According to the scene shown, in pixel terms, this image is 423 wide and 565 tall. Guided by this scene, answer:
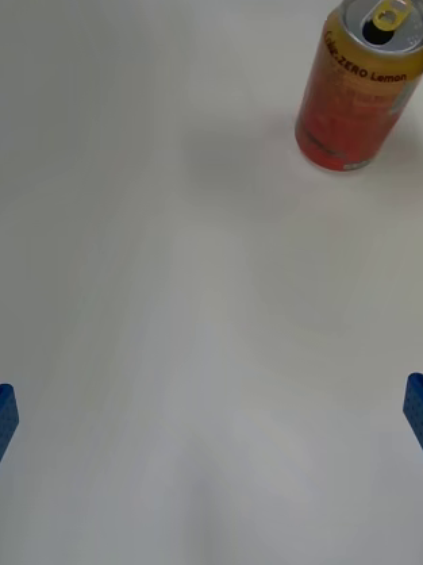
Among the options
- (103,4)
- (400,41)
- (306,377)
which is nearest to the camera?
(400,41)

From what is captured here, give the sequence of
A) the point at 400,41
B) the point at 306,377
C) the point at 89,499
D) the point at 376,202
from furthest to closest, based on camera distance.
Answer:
the point at 376,202 → the point at 306,377 → the point at 89,499 → the point at 400,41

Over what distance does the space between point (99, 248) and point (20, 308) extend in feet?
0.210

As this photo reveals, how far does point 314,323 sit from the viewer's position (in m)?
0.358

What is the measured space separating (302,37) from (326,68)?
15.8 cm

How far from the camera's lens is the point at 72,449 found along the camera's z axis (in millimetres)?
320

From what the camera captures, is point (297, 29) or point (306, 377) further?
point (297, 29)

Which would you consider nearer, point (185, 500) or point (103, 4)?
point (185, 500)

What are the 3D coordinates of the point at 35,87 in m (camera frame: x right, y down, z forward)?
(-0.136, -0.152, 0.401)

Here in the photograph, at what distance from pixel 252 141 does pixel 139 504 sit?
0.261 meters

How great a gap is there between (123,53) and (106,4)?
0.056 metres

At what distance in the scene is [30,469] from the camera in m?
0.314

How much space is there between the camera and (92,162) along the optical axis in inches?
15.08

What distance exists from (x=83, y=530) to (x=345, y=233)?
9.96 inches

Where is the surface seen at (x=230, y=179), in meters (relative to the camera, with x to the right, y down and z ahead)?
(0.014, -0.077, 0.389)

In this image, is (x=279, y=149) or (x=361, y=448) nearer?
(x=361, y=448)

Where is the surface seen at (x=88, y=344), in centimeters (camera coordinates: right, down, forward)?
(-7.8, 3.8, 34.0)

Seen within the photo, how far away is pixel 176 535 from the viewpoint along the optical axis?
311mm

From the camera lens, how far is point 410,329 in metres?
0.360

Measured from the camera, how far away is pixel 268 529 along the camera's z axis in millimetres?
316

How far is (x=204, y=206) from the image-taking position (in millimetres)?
380

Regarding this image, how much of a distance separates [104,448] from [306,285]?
16.6 centimetres

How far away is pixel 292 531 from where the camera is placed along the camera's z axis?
1.040ft
